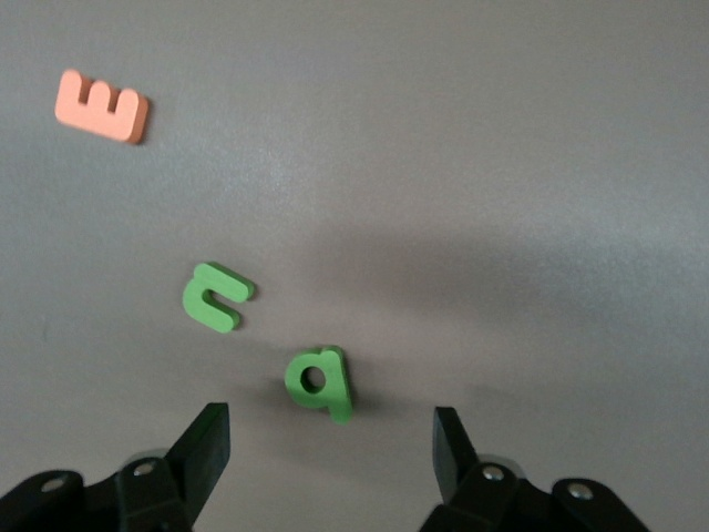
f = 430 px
* **lens-to-pixel (484,218) distance (millimetres):** 175
* **viewer distance to pixel (137,347) (millimetres):** 186
* **pixel (393,246) depth value (millimetres):** 178
* **distance between pixel (484,218) and pixel (620,396) (millimetres):** 98
